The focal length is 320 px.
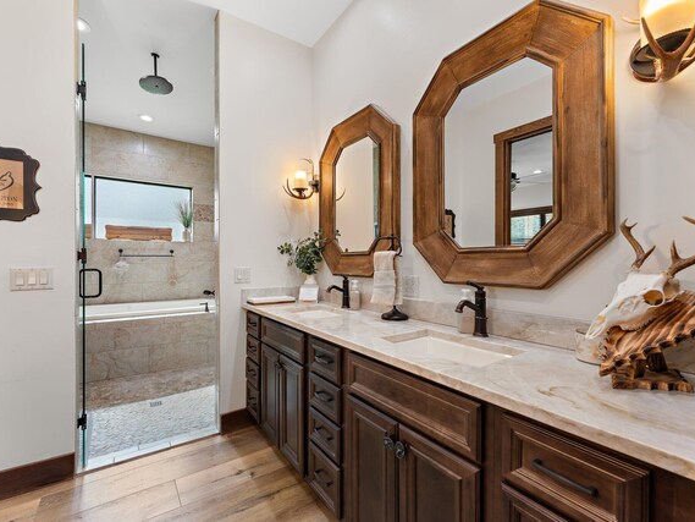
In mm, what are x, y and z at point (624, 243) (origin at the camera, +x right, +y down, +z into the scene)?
(922, -57, 1099)

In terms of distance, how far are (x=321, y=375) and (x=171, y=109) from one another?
3.69 meters

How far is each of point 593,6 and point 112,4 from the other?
2892mm

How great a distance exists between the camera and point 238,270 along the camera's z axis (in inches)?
94.6

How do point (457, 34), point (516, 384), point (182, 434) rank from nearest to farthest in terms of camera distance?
point (516, 384), point (457, 34), point (182, 434)

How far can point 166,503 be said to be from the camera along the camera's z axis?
1603 millimetres

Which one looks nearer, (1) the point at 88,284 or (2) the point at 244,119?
(2) the point at 244,119

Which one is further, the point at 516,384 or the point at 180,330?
the point at 180,330

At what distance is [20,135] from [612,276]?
9.53ft

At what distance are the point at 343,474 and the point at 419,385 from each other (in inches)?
26.5

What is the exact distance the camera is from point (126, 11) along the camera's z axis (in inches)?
88.6

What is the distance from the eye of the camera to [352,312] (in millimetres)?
2105

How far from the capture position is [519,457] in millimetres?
791

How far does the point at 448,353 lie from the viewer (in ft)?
4.80

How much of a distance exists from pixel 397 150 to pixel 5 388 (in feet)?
8.44

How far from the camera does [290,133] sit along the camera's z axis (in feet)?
8.79

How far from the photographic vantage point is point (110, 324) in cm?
325

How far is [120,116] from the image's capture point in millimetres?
3790

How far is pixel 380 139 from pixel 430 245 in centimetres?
80

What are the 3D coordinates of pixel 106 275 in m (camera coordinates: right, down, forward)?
(-3.13, 0.19, 3.97)

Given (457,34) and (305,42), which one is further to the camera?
(305,42)

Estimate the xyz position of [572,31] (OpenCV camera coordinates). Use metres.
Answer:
(0.82, -0.85, 1.20)

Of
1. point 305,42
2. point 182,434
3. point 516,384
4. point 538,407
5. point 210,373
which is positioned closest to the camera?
point 538,407
